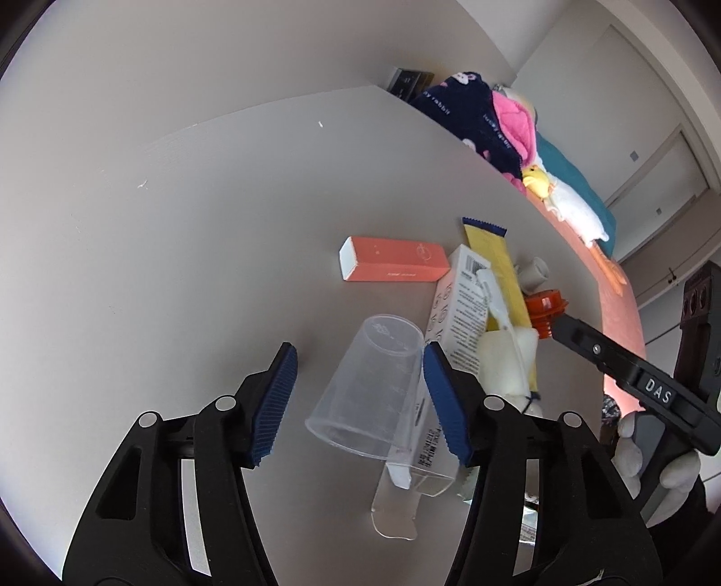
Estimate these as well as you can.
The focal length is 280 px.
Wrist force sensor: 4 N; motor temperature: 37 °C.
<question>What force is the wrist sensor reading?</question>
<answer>4 N.</answer>
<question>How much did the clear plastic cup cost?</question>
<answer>Can't tell from the photo.</answer>
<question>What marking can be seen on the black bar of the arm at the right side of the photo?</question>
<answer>It has the letters "DAS" printed on it in white.</answer>
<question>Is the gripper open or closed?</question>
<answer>It is open.</answer>
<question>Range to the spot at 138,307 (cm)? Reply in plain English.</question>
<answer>The camera is separated from the spot at 138,307 by 10.2 centimetres.</answer>
